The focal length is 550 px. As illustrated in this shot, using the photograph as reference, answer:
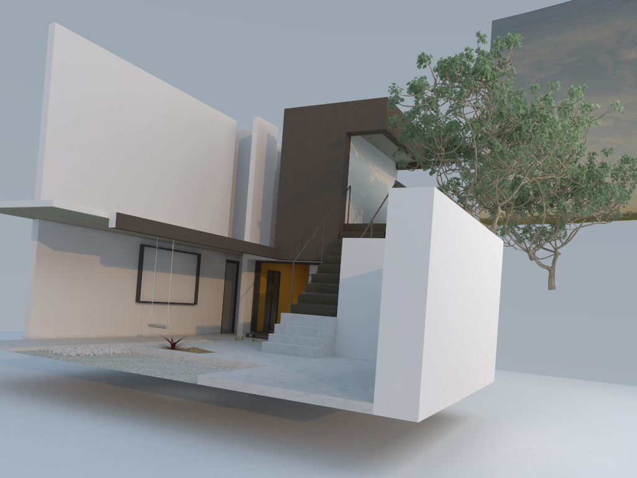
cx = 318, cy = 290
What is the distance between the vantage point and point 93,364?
25.5 ft

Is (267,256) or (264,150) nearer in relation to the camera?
(267,256)

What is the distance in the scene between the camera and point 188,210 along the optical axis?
530 inches

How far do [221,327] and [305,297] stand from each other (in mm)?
4516

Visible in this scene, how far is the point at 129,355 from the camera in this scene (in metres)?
9.16

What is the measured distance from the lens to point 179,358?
902 centimetres

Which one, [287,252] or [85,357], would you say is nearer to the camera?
[85,357]

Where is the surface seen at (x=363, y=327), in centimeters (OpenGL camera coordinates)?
(83, -68, -1013)

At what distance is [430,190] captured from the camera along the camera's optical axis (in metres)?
5.52

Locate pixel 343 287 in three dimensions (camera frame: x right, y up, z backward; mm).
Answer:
(464, 58, -10364)

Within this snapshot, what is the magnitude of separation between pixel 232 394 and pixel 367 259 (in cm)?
345

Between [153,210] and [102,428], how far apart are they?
6748 mm

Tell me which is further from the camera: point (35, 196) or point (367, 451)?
point (35, 196)

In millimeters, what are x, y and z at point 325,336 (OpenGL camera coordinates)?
(131, -834, -10082)

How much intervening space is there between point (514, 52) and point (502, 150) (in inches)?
612

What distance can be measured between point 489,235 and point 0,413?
23.6 feet

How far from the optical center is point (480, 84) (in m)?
9.27

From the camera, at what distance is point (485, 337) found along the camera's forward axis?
27.2 feet

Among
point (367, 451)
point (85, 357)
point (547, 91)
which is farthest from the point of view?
point (547, 91)

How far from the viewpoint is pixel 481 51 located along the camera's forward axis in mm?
9167

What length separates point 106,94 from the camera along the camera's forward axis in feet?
36.5

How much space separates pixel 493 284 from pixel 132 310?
7.67 m

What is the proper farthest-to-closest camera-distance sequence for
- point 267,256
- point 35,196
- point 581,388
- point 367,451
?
point 581,388
point 267,256
point 35,196
point 367,451
